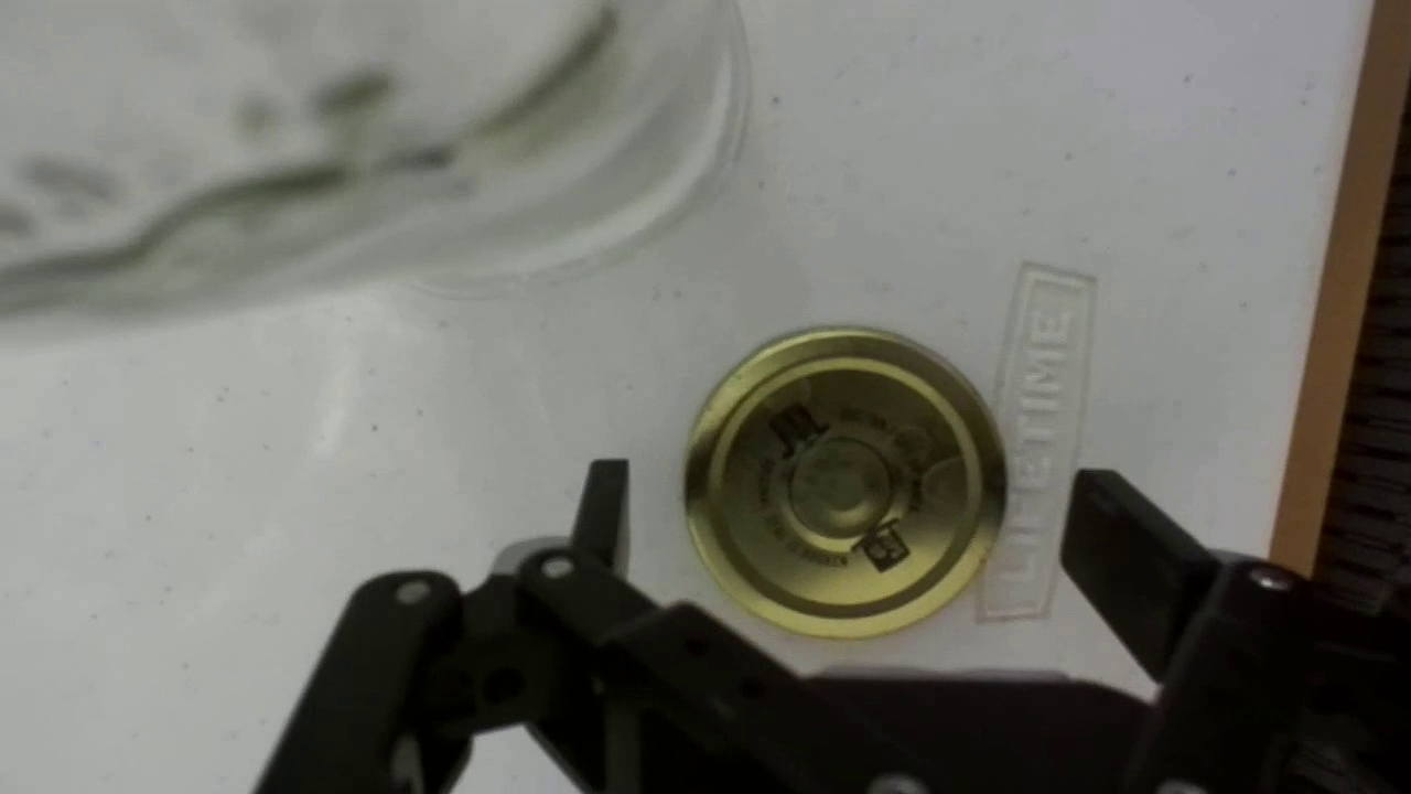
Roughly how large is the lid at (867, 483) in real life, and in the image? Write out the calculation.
True size ~ 6.7 cm
Edge pixels: (685, 483), (1005, 483)
Size in the image = 1005 - 685 = 320 px
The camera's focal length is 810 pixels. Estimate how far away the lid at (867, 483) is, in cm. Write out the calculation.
Depth = focal length * true size / size in the image = 810 * 6.7 / 320 = 17.0 cm
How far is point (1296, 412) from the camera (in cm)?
16.7
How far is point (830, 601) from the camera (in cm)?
17.2
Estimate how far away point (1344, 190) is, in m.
0.159
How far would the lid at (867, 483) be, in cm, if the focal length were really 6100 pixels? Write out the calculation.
Depth = focal length * true size / size in the image = 6100 * 6.7 / 320 = 127.7 cm
